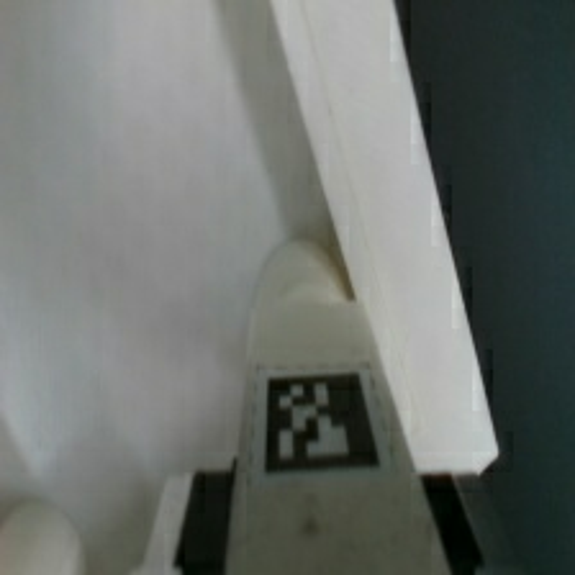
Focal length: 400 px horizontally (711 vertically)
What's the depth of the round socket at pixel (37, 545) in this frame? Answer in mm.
143 mm
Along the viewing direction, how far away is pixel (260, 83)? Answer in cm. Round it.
13 cm
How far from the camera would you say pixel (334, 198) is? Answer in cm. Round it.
11 cm
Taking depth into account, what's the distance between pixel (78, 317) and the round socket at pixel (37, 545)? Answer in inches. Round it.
2 in
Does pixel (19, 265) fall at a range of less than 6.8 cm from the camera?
no
